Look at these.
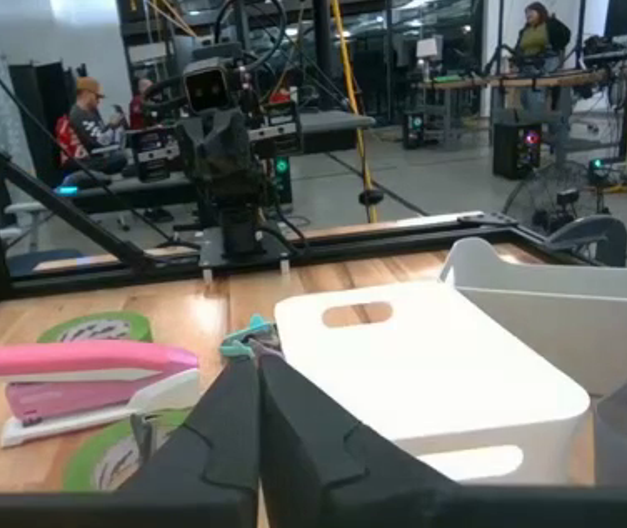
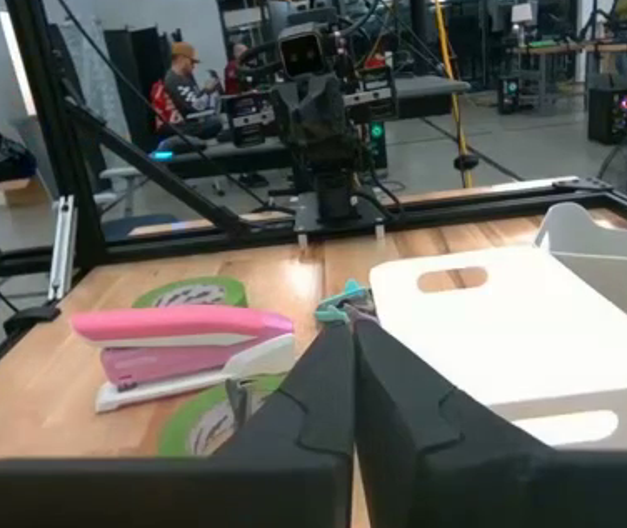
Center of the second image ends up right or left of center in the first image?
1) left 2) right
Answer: 1)
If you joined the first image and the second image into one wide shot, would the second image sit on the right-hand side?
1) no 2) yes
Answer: 1)
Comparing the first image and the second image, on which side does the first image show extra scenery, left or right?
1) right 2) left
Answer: 1)
